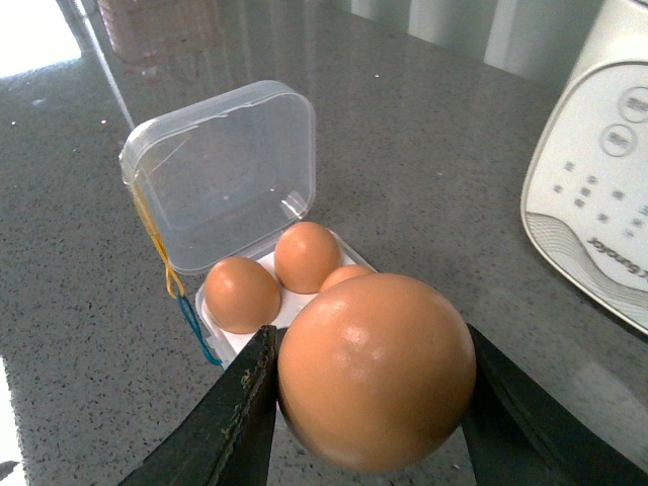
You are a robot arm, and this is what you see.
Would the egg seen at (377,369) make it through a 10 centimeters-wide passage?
Yes.
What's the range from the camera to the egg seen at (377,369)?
Roughly 0.074 meters.
